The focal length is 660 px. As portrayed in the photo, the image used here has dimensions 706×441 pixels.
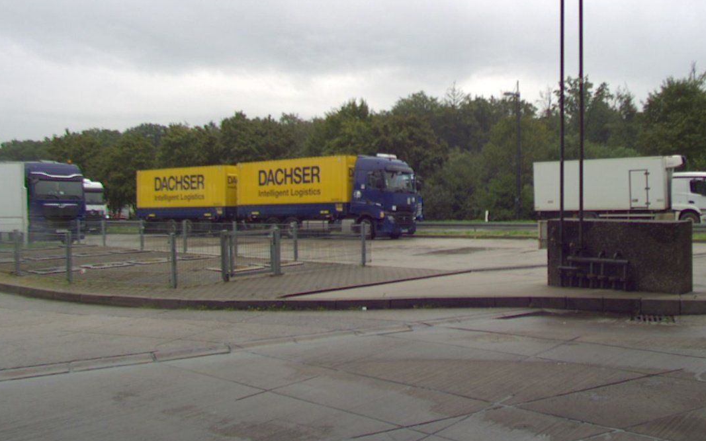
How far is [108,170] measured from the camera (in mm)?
70841

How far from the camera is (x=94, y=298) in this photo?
11233 mm

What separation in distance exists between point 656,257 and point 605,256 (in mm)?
805

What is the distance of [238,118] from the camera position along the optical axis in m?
66.9

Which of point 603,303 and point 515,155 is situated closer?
point 603,303

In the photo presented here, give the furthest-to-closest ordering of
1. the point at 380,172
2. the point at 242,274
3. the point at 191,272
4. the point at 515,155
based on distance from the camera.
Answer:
1. the point at 515,155
2. the point at 380,172
3. the point at 191,272
4. the point at 242,274

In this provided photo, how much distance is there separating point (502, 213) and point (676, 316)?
123ft

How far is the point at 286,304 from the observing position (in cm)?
973

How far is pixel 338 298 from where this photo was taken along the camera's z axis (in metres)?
9.90

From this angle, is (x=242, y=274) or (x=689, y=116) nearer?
(x=242, y=274)

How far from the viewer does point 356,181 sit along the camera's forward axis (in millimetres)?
31515

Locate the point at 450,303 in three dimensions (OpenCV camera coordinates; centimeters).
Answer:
(142, 117, 947)

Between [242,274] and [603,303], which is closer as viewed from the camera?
[603,303]

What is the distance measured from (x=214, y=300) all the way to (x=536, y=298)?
483 centimetres

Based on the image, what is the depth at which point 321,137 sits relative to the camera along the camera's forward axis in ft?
180

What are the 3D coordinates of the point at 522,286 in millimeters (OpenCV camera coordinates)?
(2791, 1060, 10702)

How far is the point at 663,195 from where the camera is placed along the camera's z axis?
33.8 m

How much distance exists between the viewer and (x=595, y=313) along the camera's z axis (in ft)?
29.5

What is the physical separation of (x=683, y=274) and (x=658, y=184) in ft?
90.5

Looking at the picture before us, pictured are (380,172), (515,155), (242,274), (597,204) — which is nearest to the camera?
(242,274)

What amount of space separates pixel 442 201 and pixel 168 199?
65.9ft

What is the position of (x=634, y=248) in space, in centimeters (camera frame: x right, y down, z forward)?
(421, 41, 954)

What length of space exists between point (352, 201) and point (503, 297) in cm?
2255
